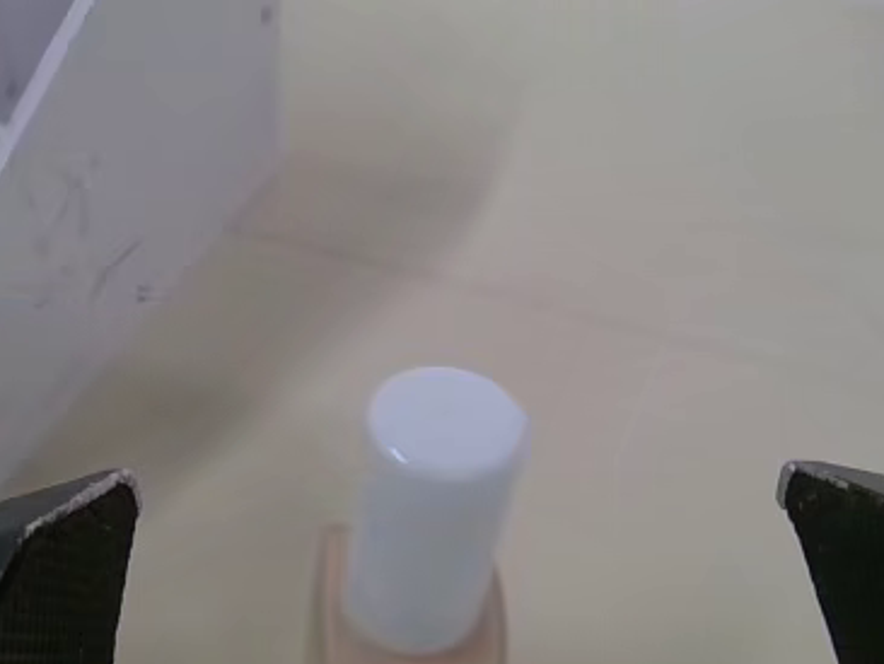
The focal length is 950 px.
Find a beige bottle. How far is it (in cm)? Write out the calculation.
Location: (406, 643)
Edge pixels: (314, 588), (504, 609)
Span in pixels = sqrt((504 - 314)**2 + (609 - 588)**2) = 191 px
Physical span ~ 3.3 cm
Distance from the camera = focal length * physical span / span in pixels = 950 * 3.3 / 191 = 16.4 cm
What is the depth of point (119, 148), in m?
0.257
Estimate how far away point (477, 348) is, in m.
0.313
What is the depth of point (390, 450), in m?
0.134
